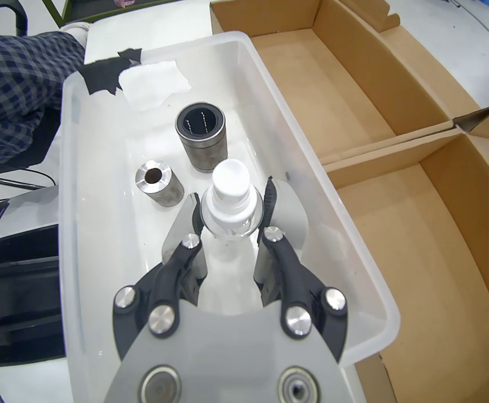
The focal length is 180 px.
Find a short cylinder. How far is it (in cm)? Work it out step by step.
Position in the image: (159, 183)
Opposite edges: (141, 165), (178, 202)
Span in pixels = √((178 − 141)² + (202 − 165)²) = 52 px
Real span ≈ 5.8 cm
Depth = focal length × real span ÷ span in pixels = 180 × 5.8 ÷ 52 = 20.1 cm
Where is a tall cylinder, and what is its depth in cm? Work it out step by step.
Position in the image: (202, 136)
Opposite edges: (183, 145), (225, 127)
Span in pixels = √((225 − 183)² + (145 − 127)²) = 46 px
Real span ≈ 4.7 cm
Depth = focal length × real span ÷ span in pixels = 180 × 4.7 ÷ 46 = 18.4 cm
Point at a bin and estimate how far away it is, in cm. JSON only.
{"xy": [68, 191], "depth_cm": 13.7}
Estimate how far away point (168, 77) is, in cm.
20.5
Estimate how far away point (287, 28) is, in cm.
32.7
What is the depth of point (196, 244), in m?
0.085
